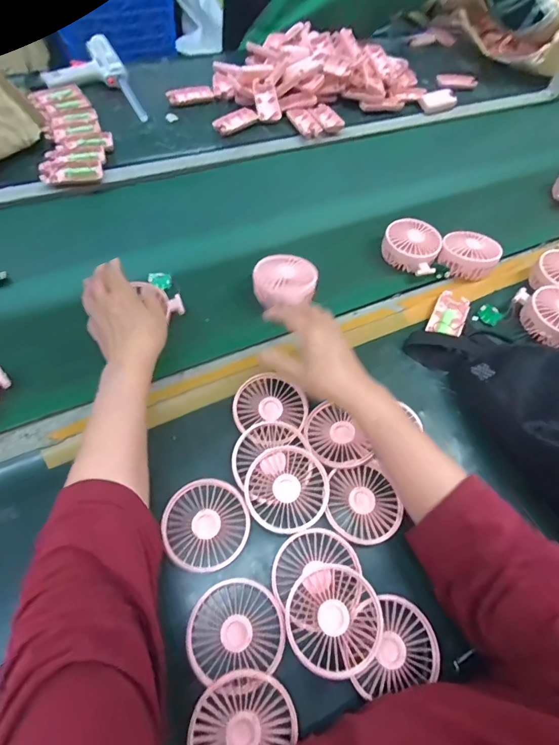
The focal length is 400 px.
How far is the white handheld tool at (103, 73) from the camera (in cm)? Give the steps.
Edge pixels: (87, 41), (146, 121)
True span across the line of sight ≈ 20.6 cm
Span in pixels = √((146 − 87)² + (121 − 41)²) = 99 px
Distance from the camera = focal length × true span / span in pixels = 400 × 20.6 / 99 = 83.2 cm
